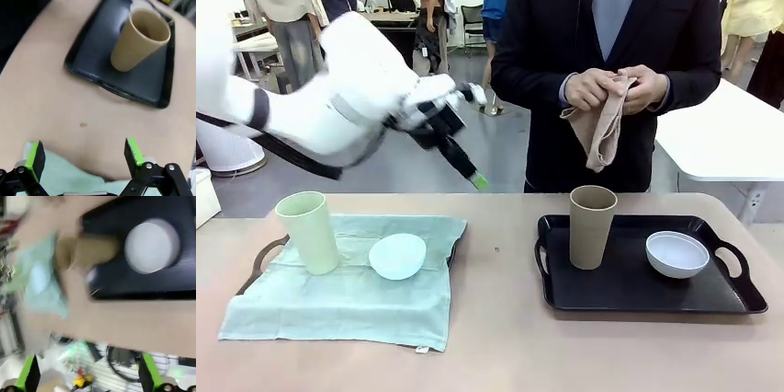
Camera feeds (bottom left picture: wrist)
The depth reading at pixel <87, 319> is 70.8 cm.
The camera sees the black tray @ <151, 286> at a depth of 48.3 cm.
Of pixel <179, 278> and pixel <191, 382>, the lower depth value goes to pixel <179, 278>.
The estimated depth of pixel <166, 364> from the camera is 65.5 cm.
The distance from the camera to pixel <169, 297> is 43.7 cm.
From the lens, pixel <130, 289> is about 53.3 cm away.
